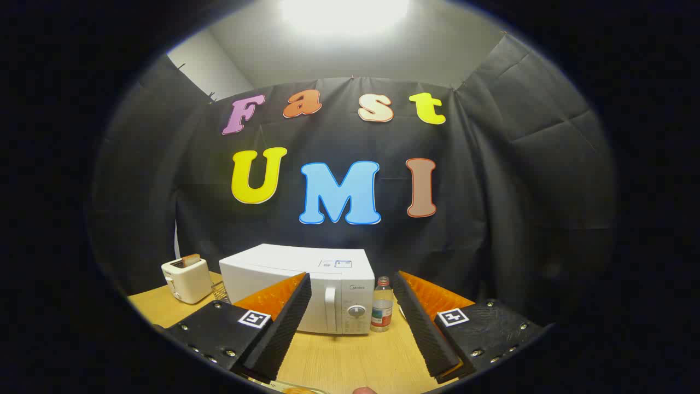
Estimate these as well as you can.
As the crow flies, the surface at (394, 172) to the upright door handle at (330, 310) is 64.2 centimetres.
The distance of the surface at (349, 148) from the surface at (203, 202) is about 85.0 centimetres.
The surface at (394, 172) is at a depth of 75.4 centimetres.
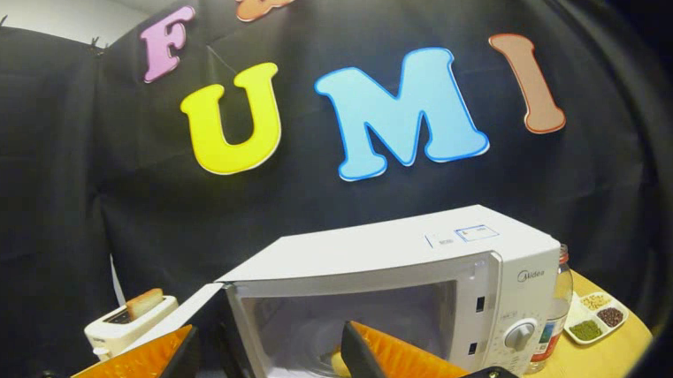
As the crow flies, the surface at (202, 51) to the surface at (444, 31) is 70.9 centimetres.
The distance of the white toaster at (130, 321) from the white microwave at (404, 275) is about 43.6 centimetres.
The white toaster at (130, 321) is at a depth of 34.1 centimetres.
